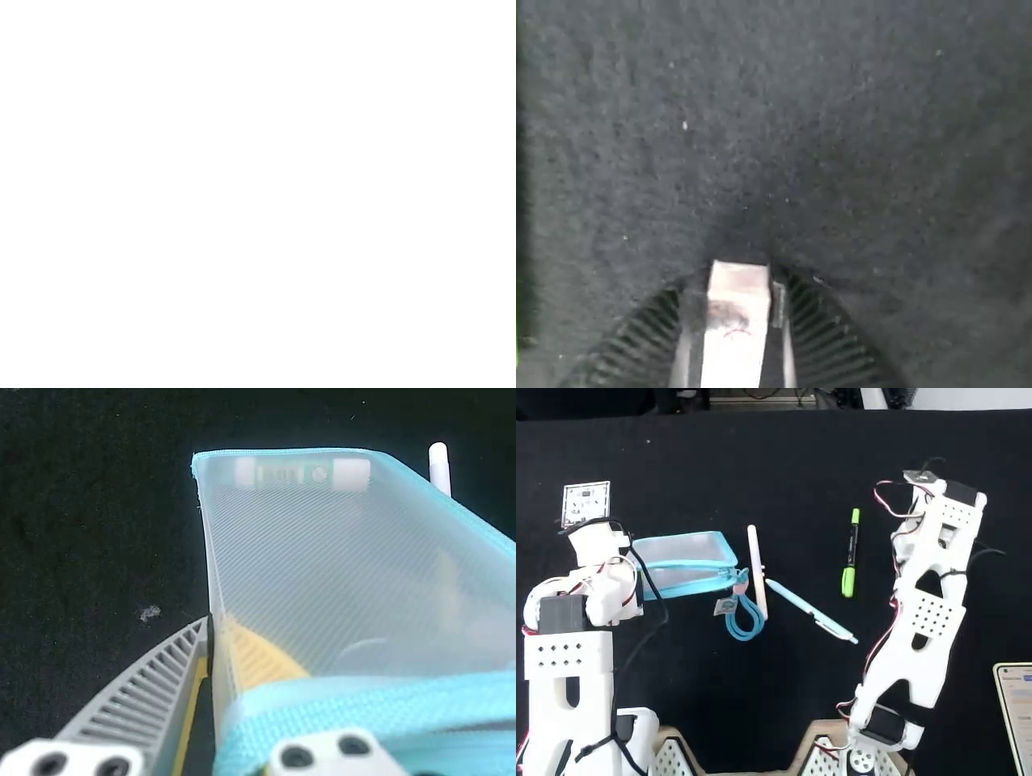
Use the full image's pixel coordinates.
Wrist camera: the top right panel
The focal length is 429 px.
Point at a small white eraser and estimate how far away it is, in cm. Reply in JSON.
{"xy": [733, 352], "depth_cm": 12.0}
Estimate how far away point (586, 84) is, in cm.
9.4
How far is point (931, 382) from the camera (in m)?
0.133
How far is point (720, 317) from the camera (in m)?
0.114
